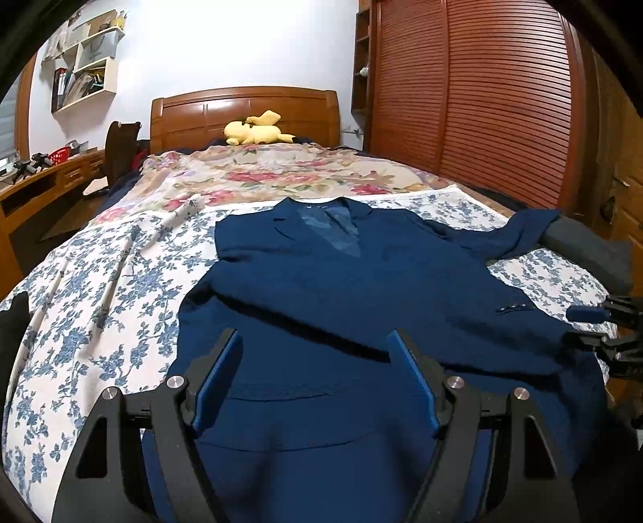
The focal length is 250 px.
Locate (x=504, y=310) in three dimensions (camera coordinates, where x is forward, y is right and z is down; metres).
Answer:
(0.251, 0.246, 0.049)

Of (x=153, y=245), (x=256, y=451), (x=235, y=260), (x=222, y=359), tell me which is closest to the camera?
(x=222, y=359)

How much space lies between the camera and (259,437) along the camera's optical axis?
0.143m

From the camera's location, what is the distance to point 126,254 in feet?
1.132

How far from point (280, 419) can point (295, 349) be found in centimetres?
7.5

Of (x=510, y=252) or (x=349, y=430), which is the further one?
(x=510, y=252)

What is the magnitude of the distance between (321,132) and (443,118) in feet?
3.486

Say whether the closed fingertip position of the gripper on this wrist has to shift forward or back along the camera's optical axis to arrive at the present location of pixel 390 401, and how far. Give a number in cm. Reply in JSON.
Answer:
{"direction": "forward", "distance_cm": 4.3}

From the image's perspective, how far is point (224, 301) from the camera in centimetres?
27.2

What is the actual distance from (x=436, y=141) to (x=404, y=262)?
41.68 inches

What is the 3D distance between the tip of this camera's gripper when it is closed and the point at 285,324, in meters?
0.126

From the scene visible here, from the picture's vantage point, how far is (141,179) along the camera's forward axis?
0.912 metres

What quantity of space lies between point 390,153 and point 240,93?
116.6 cm

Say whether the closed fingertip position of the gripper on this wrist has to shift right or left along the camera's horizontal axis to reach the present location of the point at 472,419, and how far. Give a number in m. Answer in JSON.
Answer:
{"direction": "right", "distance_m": 0.046}

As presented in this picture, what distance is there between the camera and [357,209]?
1.749 ft

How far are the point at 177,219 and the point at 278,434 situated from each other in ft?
1.542

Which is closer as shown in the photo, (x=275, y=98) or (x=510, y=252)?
(x=510, y=252)

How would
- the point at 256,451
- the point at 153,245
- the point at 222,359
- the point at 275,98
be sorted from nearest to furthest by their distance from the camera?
1. the point at 222,359
2. the point at 256,451
3. the point at 153,245
4. the point at 275,98

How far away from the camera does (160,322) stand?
24.6 centimetres

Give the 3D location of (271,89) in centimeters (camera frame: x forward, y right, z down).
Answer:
(147.7, -32.8, -136.6)

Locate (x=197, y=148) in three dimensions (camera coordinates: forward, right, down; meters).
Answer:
(1.444, -0.820, -0.863)

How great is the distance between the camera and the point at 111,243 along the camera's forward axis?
395mm

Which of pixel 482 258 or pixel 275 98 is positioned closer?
pixel 482 258

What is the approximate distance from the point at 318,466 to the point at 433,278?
11.42 inches

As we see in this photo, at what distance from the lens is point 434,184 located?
2.556ft

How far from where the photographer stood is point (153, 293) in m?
0.284

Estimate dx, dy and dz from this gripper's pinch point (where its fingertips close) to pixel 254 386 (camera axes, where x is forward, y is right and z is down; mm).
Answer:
(52, -48, 58)
